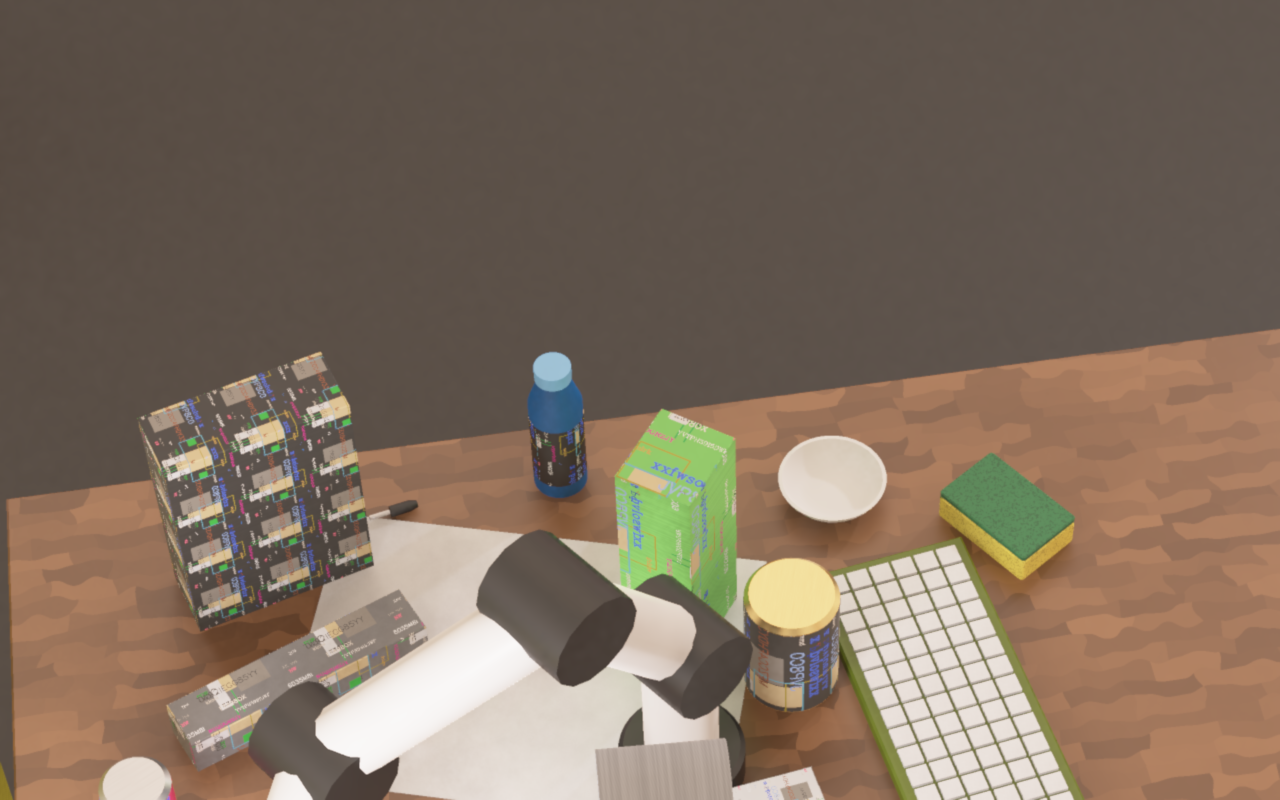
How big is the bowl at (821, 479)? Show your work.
Physical size ≈ 8.8 cm
Endpoints: (778, 479), (885, 479)
Size in the image = 885 - 778 = 107 px
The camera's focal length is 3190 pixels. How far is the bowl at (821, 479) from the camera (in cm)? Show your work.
Distance from the camera = focal length * physical size / size in the image = 3190 * 8.8 / 107 = 262.4 cm
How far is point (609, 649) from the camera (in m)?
2.17
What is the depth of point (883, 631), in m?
2.52
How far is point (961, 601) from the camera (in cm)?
253.4
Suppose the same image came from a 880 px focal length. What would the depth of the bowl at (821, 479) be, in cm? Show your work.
Distance from the camera = focal length * physical size / size in the image = 880 * 8.8 / 107 = 72.4 cm
